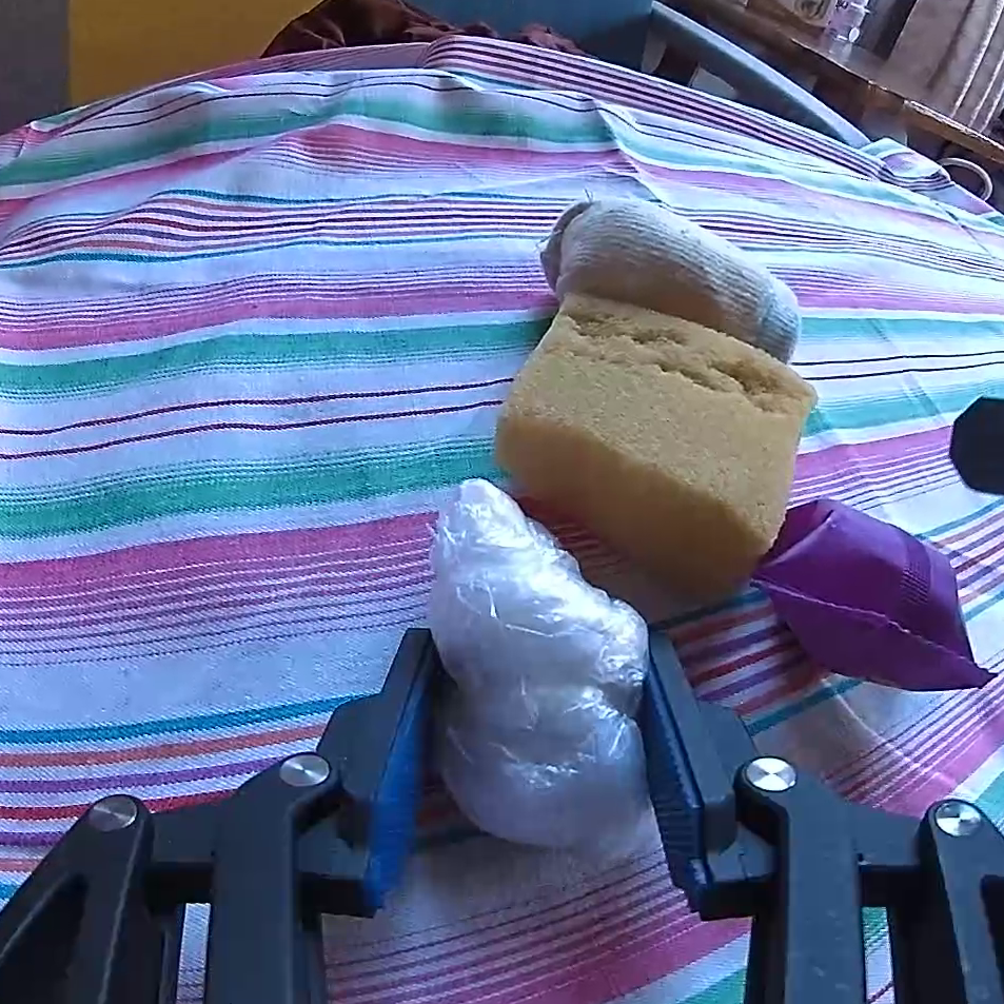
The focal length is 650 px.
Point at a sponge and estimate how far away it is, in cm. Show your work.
Position in the image: (651, 425)
Edge pixels: (532, 355), (784, 511)
Span in pixels = √((784 - 532)² + (511 - 355)²) = 296 px
Actual span ≈ 6.5 cm
Depth = focal length × actual span / span in pixels = 650 × 6.5 / 296 = 14.3 cm
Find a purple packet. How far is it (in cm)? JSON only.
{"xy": [867, 596], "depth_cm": 11.7}
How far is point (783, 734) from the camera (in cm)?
13.1
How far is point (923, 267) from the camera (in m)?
0.327
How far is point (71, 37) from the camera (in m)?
0.471
